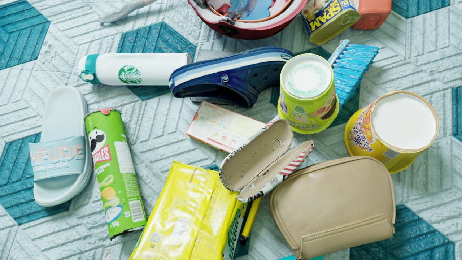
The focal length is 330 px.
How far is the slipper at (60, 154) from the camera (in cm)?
63.7
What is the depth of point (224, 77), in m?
0.565
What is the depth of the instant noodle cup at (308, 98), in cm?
55.9
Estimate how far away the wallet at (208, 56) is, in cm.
68.7
